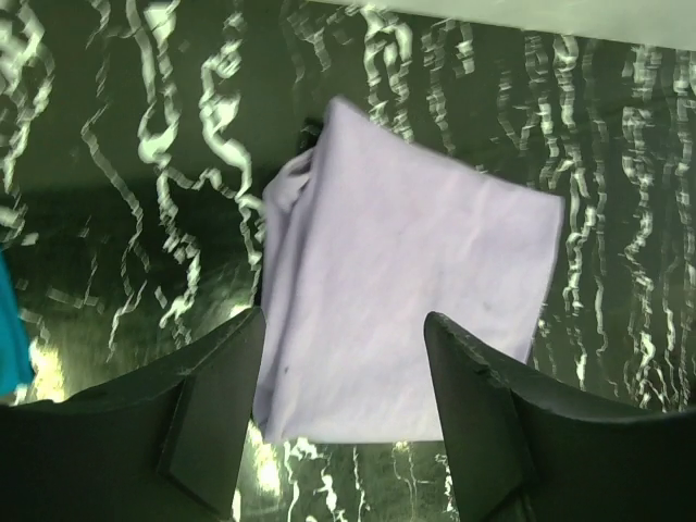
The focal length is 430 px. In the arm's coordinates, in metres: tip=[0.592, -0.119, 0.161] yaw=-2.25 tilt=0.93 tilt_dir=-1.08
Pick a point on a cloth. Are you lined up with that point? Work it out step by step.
Cloth: pixel (387, 233)
Spot straight below the gripper: (240, 286)
Error right in the image ≈ 0.096 m
Error up in the image ≈ 0.037 m
Image right, in the arm's axes = (cos(yaw), sin(yaw)) = (cos(-2.25), sin(-2.25)) = (-0.628, -0.778)
Image up, in the arm's axes = (-sin(yaw), cos(yaw)) = (0.778, -0.628)
Move = error right × image right + error up × image up = 0.096 × (-0.628, -0.778) + 0.037 × (0.778, -0.628) = (-0.032, -0.098) m
New position = tip + move = (0.592, -0.119) + (-0.032, -0.098) = (0.560, -0.217) m
Length of the move = √((-0.032)² + (-0.098)²) = 0.103 m
Lined up (within 0.02 m)? 0.103 ≥ 0.02, so no
